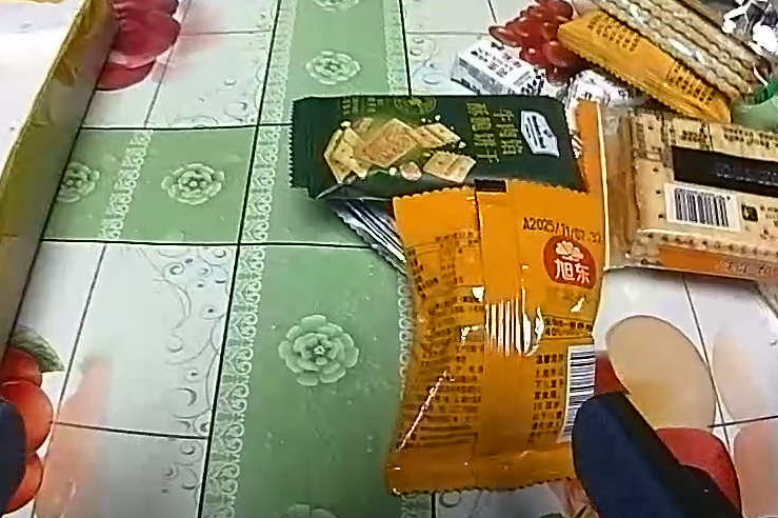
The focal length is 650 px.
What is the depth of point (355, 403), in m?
0.176
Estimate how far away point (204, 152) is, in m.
0.245
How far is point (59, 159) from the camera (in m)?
0.230
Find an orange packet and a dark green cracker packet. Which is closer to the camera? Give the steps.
Orange packet: at (507, 266), depth ≈ 16.3 cm
Dark green cracker packet: at (361, 143), depth ≈ 19.8 cm
Depths: 16.3 < 19.8
Closer to the camera: orange packet
